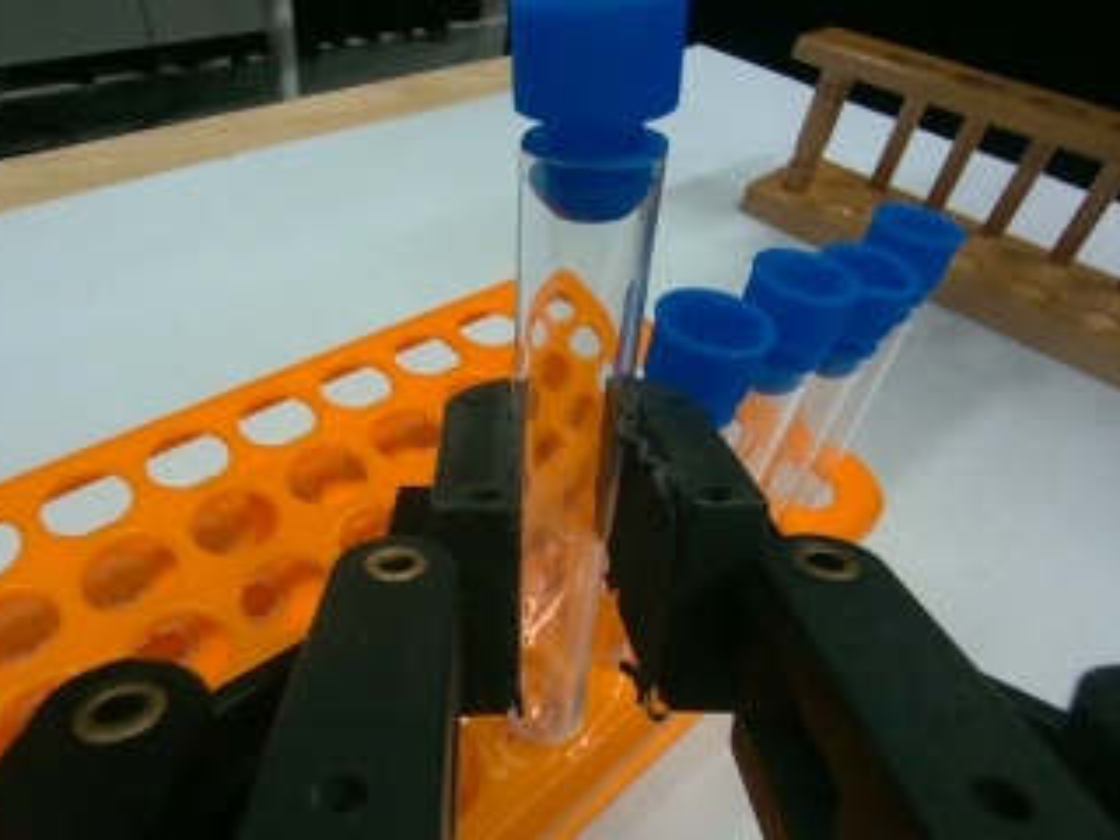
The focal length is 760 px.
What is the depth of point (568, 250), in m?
0.067
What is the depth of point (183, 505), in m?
0.162
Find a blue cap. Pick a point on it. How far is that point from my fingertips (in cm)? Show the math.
Where the fingertips would meet: pixel (558, 472), depth ~ 11.4 cm
Blue cap: pixel (712, 341), depth ~ 9.1 cm
Forward = object depth - fingertip depth = 9.1 - 11.4 = -2.3 cm
Right of the fingertips ~ 1.6 cm
Down from the fingertips ~ -1.7 cm
Straight-line distance = sqrt(forward**2 + right**2 + down**2) = sqrt((-2.3)**2 + 1.6**2 + (-1.7)**2) = 3.3 cm
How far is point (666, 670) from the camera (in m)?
0.080
